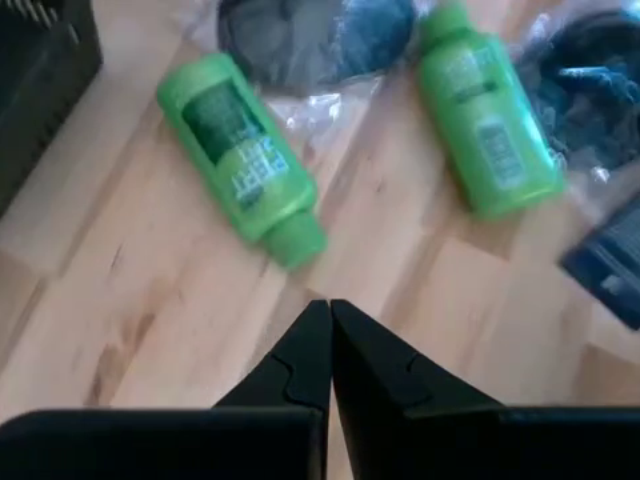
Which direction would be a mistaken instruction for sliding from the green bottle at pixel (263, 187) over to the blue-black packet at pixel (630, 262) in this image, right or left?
left
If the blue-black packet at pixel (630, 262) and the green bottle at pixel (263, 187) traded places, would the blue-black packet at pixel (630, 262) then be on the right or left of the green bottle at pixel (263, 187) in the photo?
left
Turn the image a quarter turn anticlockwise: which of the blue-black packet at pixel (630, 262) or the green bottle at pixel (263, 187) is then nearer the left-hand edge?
the green bottle
